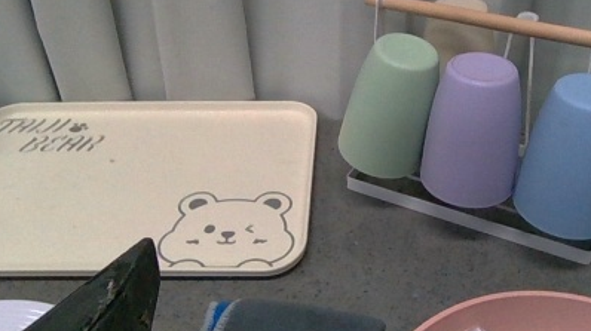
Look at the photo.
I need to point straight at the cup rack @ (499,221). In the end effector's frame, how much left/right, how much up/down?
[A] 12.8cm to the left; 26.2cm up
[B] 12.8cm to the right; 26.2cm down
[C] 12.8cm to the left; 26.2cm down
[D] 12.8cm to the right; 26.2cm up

B

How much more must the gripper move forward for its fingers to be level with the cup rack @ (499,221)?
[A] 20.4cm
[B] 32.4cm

B

